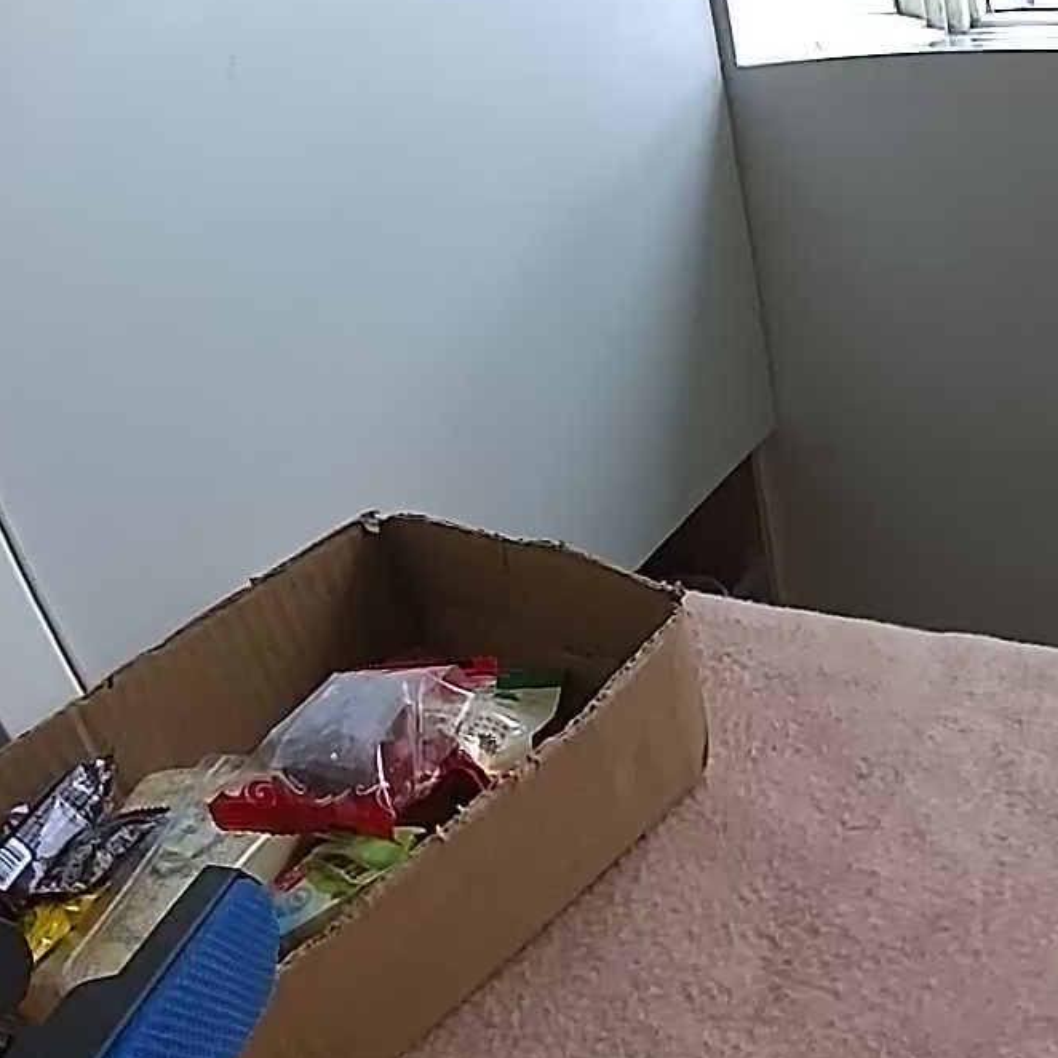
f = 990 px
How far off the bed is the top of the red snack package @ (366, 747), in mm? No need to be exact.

82 mm

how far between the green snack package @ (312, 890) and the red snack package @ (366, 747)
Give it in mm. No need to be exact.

37 mm

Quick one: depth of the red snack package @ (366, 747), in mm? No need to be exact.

223 mm

